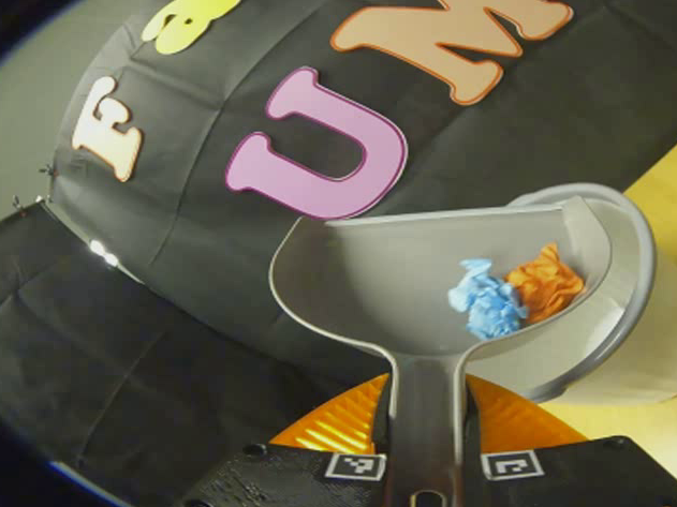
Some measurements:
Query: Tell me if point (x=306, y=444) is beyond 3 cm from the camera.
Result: Yes
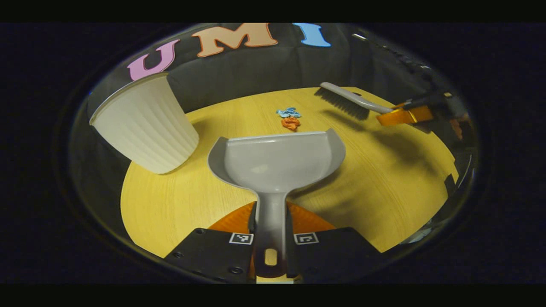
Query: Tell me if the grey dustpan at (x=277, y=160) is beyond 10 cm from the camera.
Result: Yes
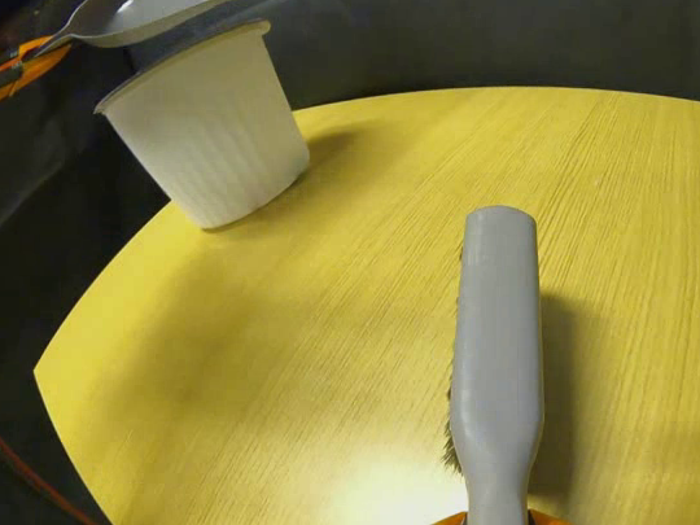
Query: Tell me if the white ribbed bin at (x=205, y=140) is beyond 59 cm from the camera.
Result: No
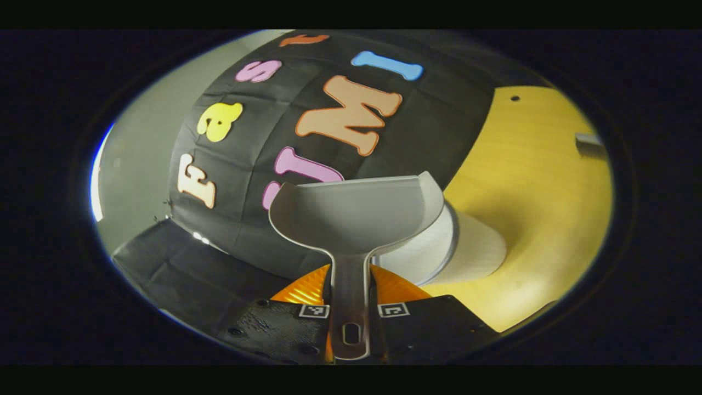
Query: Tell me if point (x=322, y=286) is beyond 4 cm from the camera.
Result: Yes
